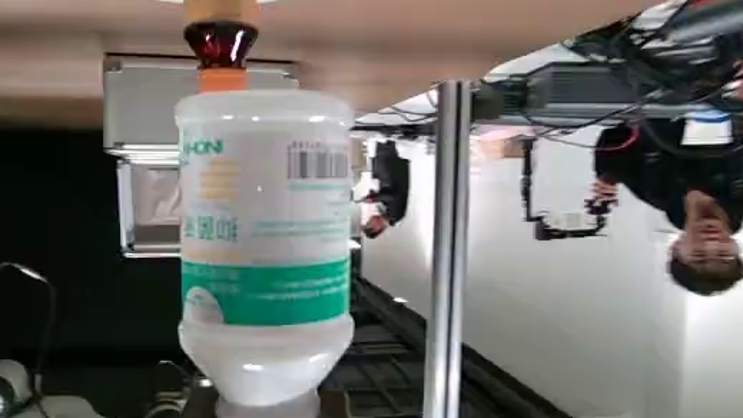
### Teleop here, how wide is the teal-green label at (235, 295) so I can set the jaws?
1.3 cm

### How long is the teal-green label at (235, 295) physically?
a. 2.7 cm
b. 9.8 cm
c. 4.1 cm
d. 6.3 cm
c. 4.1 cm

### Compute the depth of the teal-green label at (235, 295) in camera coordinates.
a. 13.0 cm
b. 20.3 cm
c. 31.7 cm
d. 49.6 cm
a. 13.0 cm

